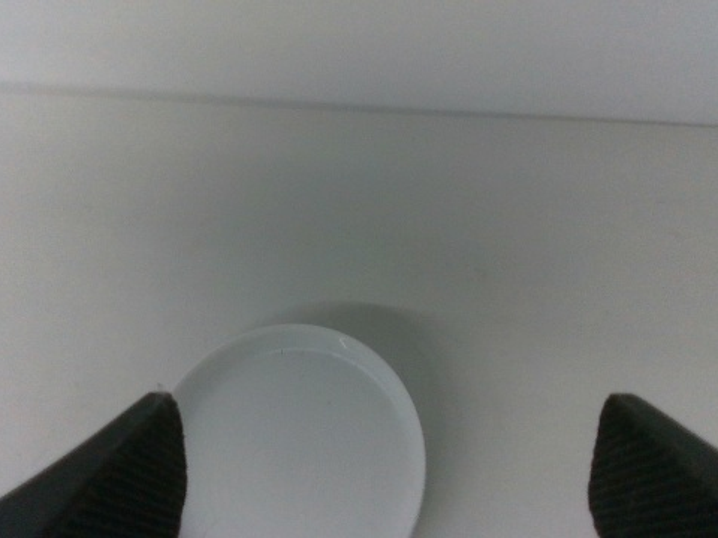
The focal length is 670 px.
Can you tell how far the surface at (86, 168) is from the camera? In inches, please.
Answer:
22.9 inches
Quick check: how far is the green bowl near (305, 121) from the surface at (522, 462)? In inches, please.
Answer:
I can't see the green bowl here.
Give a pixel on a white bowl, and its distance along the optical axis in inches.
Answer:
(298, 434), 17.2 inches
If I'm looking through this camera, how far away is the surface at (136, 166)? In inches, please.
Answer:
22.5 inches
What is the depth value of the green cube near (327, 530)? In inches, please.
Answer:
I'd need a view that shows the green cube, and this one doesn't.
